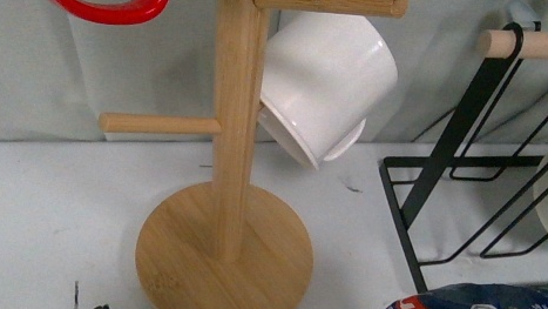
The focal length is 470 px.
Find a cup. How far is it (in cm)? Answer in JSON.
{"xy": [331, 67], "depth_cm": 22.5}
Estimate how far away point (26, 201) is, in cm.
35.5
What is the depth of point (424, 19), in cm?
28.5
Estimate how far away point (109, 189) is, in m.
0.368
